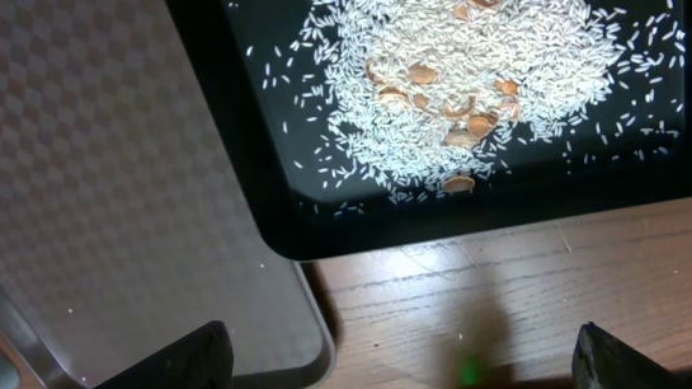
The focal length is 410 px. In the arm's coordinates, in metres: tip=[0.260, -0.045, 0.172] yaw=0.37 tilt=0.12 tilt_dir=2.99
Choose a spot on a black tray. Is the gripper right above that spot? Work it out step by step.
Black tray: at (232, 14)
Where the gripper would land: (429, 160)
Error right in the picture ≈ -0.121 m
Error up in the picture ≈ 0.087 m
Picture right, in the arm's axes = (cos(yaw), sin(yaw)) = (cos(0.37), sin(0.37)) = (0.932, 0.362)
Picture up, in the arm's axes = (-sin(yaw), cos(yaw)) = (-0.362, 0.932)
Move = error right × picture right + error up × picture up = -0.121 × (0.932, 0.362) + 0.087 × (-0.362, 0.932) = (-0.144, 0.037) m
Target = tip + move = (0.260, -0.045) + (-0.144, 0.037) = (0.116, -0.008) m
Length of the move = √((-0.144)² + 0.037²) = 0.149 m
Lined up (within 0.02 m)? 0.149 ≥ 0.02, so no
